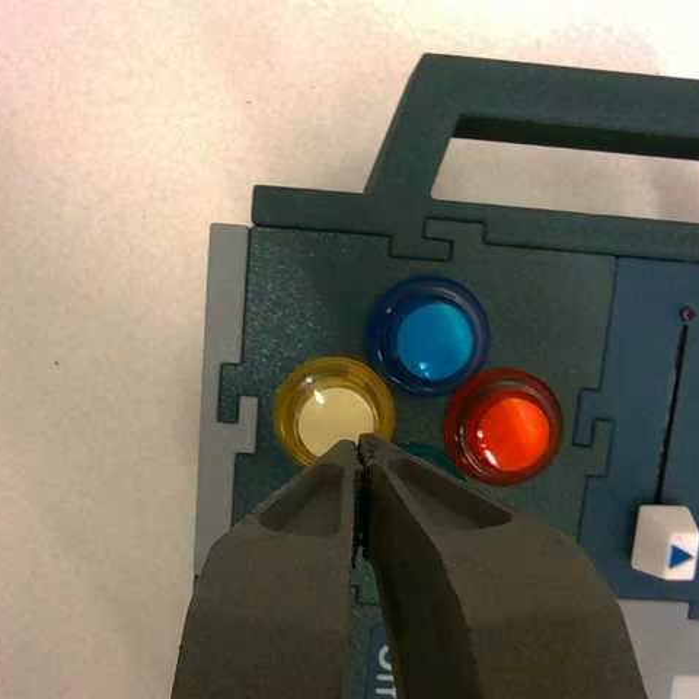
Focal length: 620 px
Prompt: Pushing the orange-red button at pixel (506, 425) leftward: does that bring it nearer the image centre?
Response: yes

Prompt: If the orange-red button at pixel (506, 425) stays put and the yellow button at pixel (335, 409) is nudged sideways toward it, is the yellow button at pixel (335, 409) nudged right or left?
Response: right

